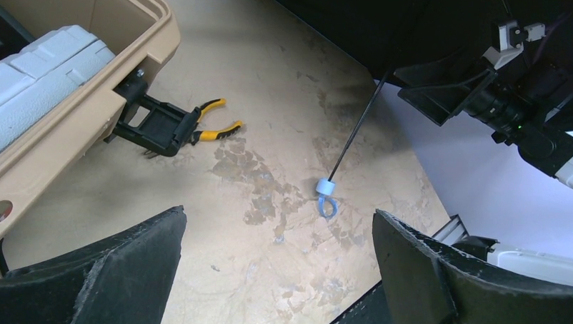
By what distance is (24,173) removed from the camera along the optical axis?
0.170m

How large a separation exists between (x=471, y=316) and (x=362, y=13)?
81.1cm

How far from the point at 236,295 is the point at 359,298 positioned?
0.226 metres

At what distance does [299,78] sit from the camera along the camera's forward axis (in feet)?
2.230

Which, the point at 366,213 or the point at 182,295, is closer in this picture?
the point at 182,295

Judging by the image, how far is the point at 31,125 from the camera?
0.192 metres

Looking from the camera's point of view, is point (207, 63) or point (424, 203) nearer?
point (207, 63)

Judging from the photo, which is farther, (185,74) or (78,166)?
(185,74)

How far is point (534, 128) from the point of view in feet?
1.471

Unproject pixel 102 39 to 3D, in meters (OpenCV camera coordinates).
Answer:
(-0.183, -0.122, 0.309)

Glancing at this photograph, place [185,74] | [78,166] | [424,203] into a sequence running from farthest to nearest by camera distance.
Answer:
1. [424,203]
2. [185,74]
3. [78,166]

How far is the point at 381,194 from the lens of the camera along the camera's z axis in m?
0.671

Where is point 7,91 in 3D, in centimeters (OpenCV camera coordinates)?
(-17.8, -4.5, 19.9)

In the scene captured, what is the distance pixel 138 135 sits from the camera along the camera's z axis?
262 mm

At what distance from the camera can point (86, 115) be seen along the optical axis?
202mm

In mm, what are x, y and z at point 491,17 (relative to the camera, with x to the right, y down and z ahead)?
(403, -284, 587)

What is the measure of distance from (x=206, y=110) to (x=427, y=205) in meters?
0.597

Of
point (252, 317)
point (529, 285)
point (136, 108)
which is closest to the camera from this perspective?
point (529, 285)

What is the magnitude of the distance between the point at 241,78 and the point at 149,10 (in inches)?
11.32

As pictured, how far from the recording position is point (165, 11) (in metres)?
0.283

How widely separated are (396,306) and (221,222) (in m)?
0.334

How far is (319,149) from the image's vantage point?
61.2 cm

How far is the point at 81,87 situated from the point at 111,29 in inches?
4.95
